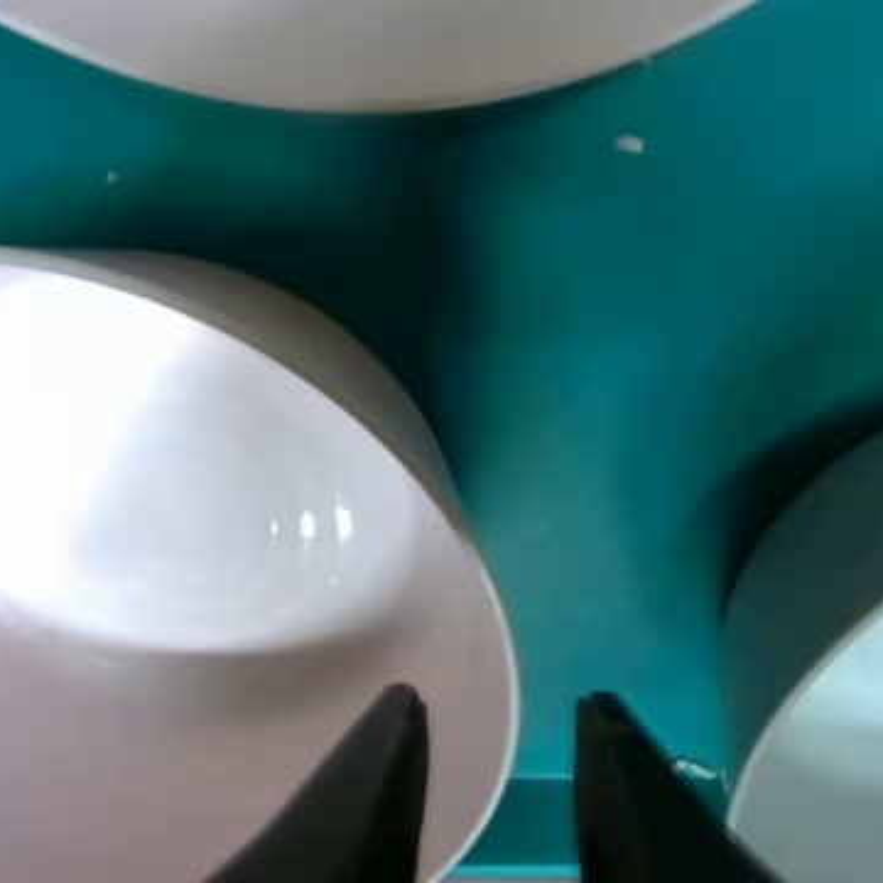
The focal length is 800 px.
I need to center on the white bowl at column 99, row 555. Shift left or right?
Left, judging by the image.

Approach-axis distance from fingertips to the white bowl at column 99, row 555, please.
Roughly 4.4 cm.

